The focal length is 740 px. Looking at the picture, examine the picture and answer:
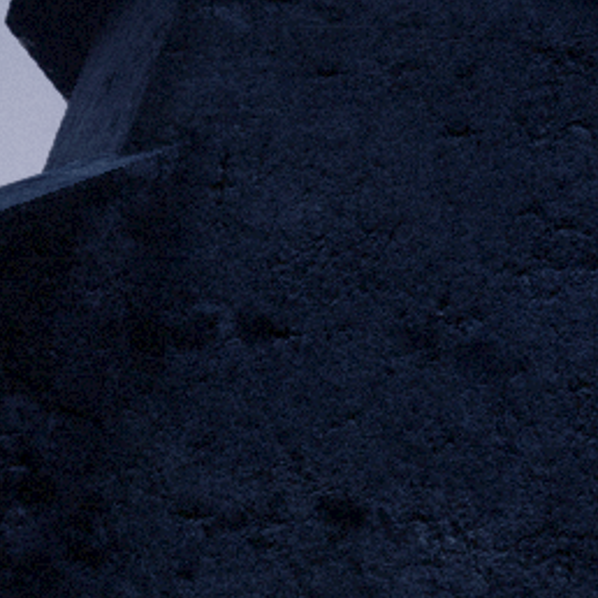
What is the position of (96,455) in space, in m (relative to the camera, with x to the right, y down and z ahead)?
(-0.75, 0.58, 2.64)

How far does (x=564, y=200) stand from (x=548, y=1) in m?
0.83

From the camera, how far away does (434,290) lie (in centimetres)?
268

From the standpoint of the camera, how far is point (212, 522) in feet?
8.21

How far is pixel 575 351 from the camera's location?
100 inches

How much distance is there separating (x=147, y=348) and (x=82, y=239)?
1.56 ft

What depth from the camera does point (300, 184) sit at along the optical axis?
2.89 meters

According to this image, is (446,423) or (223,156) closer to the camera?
(446,423)

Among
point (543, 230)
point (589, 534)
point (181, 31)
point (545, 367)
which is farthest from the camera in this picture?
point (181, 31)

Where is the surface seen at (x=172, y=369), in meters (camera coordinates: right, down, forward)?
(-0.47, 0.27, 2.71)

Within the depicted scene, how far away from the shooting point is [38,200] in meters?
2.39

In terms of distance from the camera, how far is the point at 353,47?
3.06m

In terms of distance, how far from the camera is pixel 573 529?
2.36 m

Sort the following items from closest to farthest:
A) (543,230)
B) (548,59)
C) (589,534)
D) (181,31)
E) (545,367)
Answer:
(589,534) → (545,367) → (543,230) → (548,59) → (181,31)

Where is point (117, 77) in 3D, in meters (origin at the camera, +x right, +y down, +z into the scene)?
(-1.01, -1.20, 4.13)

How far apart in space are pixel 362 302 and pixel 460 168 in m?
0.62

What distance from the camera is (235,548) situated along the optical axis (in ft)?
8.08

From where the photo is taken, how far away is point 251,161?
2956mm

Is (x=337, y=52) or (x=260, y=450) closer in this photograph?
(x=260, y=450)

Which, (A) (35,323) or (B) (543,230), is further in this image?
(B) (543,230)

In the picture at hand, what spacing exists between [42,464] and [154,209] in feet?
3.40

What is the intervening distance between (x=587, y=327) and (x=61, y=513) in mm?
1929

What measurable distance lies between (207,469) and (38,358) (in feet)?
2.30
